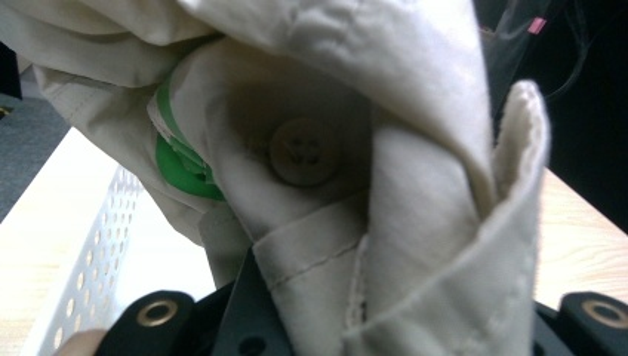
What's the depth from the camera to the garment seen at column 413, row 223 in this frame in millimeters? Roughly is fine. That's 58 mm.
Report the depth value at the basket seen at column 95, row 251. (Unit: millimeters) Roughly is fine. That's 180 mm.
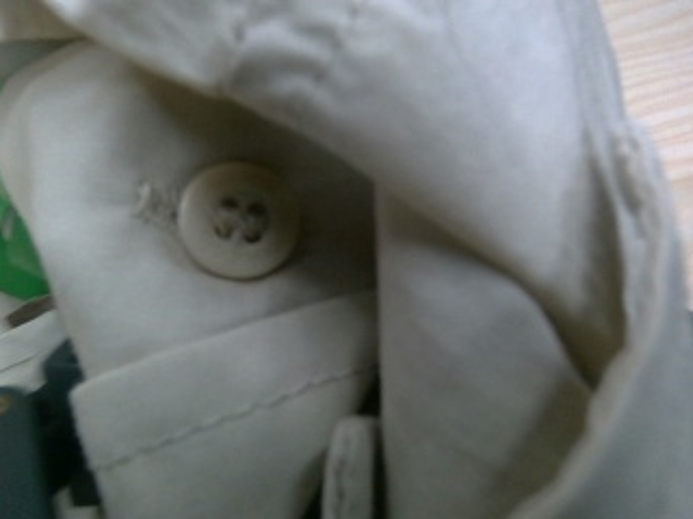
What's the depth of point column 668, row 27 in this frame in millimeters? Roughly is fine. That's 284 mm.
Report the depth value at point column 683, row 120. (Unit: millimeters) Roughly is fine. That's 237 mm.
